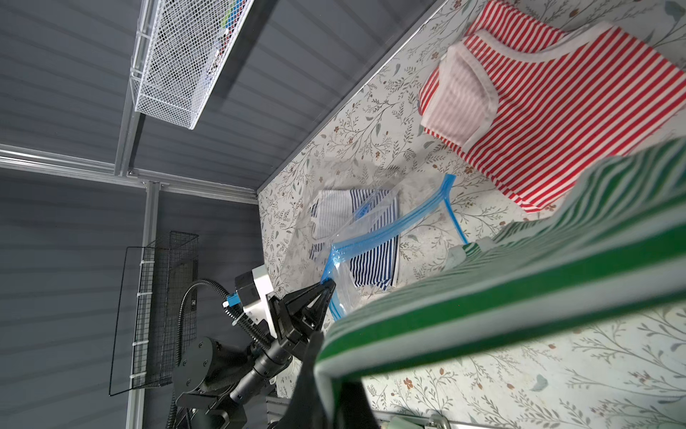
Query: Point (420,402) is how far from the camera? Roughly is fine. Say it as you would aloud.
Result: four hundred sixty-two millimetres
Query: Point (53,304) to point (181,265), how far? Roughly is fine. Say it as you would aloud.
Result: two hundred seventy-two millimetres
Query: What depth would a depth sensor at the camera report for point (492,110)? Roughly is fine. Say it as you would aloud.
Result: three hundred sixty-six millimetres
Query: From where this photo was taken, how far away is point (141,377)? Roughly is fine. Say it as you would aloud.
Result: six hundred forty millimetres
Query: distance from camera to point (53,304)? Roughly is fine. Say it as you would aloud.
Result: five hundred eighty-eight millimetres
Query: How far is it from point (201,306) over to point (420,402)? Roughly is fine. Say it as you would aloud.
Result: six hundred eighty-nine millimetres
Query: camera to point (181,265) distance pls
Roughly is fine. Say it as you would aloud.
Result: seven hundred thirty-four millimetres
